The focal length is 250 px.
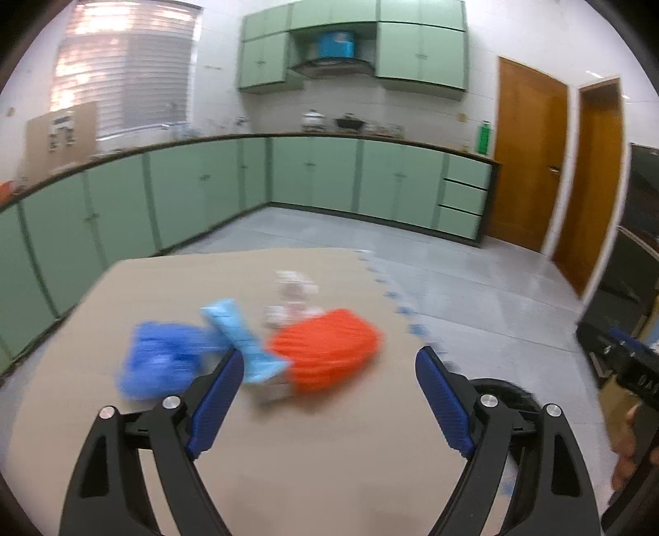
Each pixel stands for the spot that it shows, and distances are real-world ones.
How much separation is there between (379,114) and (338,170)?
2.664 feet

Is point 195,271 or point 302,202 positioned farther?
point 302,202

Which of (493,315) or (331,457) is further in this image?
(493,315)

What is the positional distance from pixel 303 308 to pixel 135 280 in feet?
1.101

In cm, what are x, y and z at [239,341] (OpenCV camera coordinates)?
(-8.2, 5.5, 21.3)

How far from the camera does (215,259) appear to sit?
1.448ft

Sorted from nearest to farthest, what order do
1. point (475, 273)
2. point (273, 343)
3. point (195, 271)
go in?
1. point (273, 343)
2. point (195, 271)
3. point (475, 273)

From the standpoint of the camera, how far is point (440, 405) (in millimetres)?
79

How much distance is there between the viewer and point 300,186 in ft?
7.496

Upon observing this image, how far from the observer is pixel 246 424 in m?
0.189

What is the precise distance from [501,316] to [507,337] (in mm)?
170

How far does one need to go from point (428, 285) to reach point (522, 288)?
788 millimetres

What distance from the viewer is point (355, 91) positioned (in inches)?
80.86

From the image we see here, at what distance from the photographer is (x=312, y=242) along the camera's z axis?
176.1cm

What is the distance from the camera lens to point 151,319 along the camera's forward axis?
0.288 metres

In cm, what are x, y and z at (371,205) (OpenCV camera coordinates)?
(36.3, -65.1, 212.3)

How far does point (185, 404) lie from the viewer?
66mm
